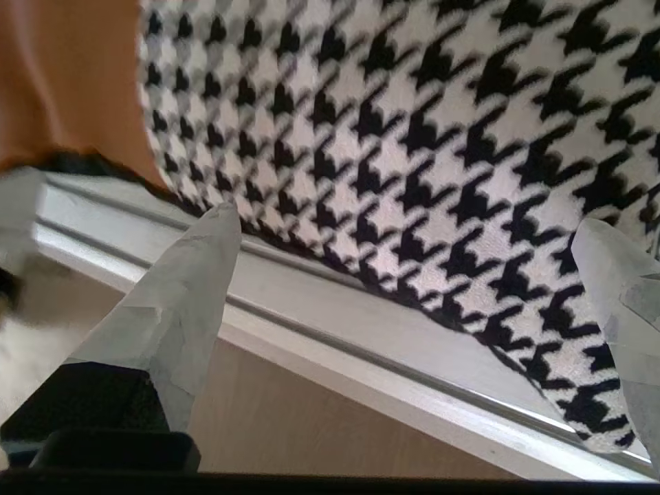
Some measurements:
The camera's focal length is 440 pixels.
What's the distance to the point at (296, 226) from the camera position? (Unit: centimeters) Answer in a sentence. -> From where the picture was taken, the point at (296, 226) is about 20.9 centimeters away.
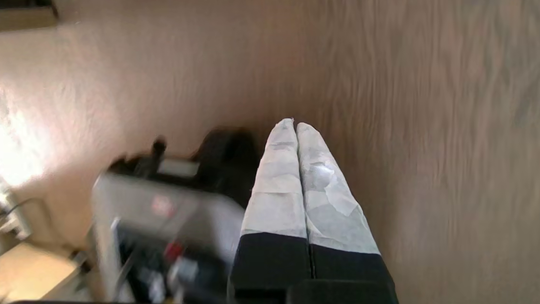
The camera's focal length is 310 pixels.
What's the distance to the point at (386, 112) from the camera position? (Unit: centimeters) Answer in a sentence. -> From where the picture was taken, the point at (386, 112) is about 53.4 centimeters away.
